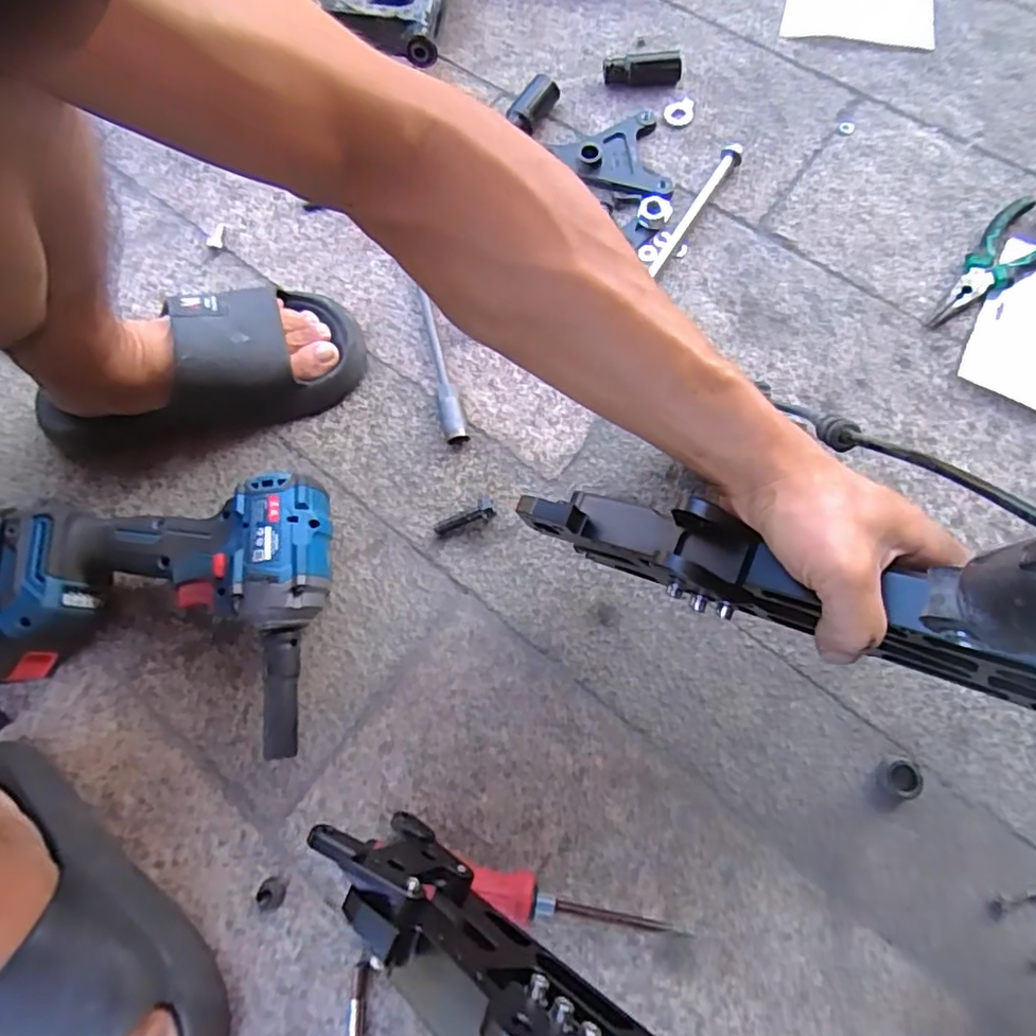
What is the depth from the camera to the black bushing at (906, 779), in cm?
41.8
